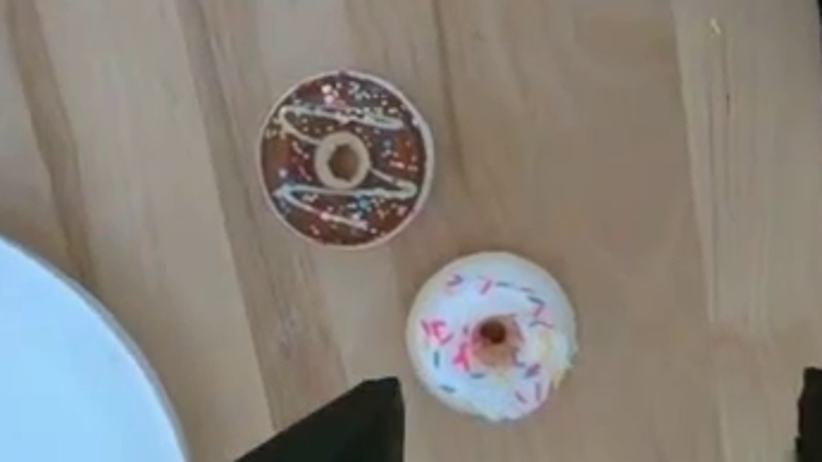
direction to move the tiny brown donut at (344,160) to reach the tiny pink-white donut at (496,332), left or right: right
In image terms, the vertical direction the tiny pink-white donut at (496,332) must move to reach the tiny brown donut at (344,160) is up.
